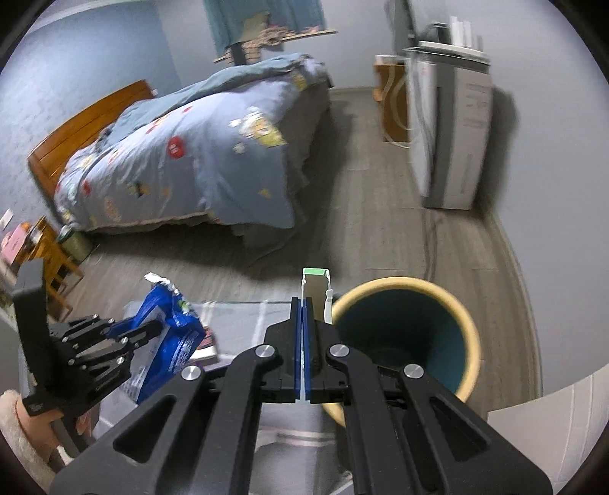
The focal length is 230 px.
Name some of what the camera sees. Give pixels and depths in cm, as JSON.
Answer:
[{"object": "bin", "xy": [404, 328], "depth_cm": 44.0}, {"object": "pale green medicine box", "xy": [316, 286], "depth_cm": 14.4}]

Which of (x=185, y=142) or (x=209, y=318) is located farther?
(x=185, y=142)

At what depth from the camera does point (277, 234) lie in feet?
2.68

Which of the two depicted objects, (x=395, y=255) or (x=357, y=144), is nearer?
(x=395, y=255)

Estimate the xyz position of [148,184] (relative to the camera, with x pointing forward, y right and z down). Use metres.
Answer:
(0.724, -0.578, -0.243)

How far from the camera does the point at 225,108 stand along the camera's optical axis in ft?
1.85

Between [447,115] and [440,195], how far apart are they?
1.072 ft

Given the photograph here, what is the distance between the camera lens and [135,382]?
6.37 inches

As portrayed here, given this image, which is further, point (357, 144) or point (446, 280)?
point (357, 144)

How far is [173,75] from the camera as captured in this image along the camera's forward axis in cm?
233.3

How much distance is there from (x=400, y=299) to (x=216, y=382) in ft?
1.24

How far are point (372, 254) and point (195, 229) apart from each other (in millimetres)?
812

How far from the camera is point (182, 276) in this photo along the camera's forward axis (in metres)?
0.86

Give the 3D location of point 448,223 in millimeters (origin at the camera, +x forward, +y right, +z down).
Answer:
(764, 561, -99)

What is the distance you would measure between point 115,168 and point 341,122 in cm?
158.8

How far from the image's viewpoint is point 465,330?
28.3 centimetres

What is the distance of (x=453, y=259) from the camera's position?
25.94 inches

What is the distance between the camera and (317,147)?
136.7 centimetres
